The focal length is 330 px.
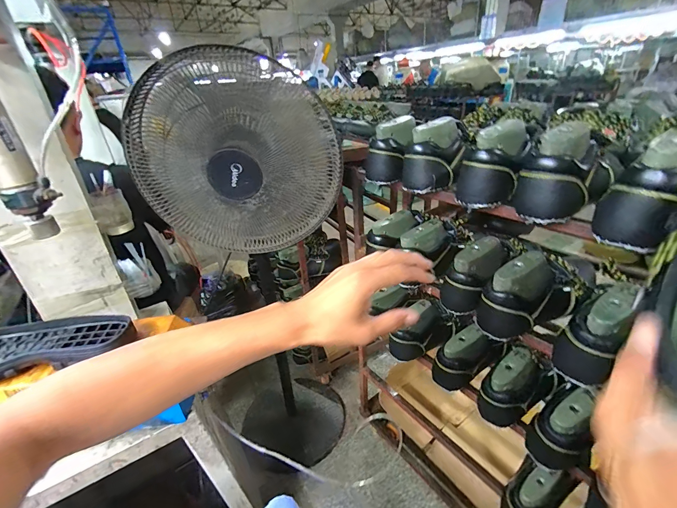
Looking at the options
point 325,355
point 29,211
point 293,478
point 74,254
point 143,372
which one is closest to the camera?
point 143,372

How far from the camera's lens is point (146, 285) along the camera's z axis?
80.7cm

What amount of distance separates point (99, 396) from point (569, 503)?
3.041 ft

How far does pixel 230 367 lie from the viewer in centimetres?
32.1

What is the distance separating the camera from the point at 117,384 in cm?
28.2

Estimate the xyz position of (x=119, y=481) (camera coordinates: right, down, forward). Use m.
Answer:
(-0.770, 0.797, 1.150)

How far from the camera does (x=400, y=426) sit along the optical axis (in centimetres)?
111.1

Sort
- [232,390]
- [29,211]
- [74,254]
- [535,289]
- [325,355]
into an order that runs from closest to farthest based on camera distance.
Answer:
[29,211]
[535,289]
[74,254]
[325,355]
[232,390]

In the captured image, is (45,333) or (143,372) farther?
(45,333)

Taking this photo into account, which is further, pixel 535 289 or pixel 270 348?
pixel 535 289

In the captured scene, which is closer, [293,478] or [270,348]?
[270,348]

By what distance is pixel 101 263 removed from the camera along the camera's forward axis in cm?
73.6

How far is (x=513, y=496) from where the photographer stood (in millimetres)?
641

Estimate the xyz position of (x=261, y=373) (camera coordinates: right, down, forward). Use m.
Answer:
(-0.365, 0.564, 1.550)

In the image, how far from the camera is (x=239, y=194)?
0.684 m

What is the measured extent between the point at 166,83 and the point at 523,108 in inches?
32.94

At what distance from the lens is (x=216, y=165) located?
65.8cm

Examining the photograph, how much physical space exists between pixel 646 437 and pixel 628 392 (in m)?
0.026

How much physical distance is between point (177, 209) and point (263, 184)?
0.209 meters

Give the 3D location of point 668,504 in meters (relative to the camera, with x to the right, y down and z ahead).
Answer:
(0.176, 0.133, 0.174)

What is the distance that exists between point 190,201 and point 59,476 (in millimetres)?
506

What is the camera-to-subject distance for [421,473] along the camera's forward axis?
1.046 metres

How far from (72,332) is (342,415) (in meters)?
0.958
